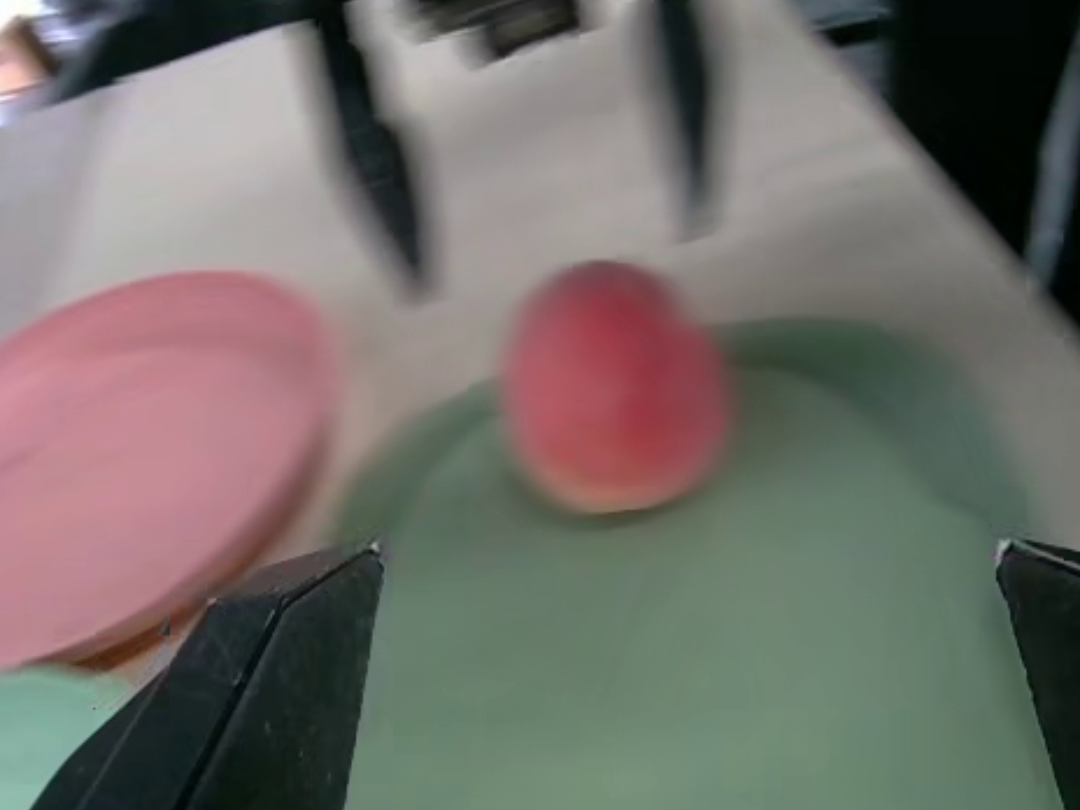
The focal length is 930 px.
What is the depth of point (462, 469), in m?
0.291
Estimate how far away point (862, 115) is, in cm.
37.7
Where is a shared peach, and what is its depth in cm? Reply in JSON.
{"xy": [610, 385], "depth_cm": 23.7}
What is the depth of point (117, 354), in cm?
37.8
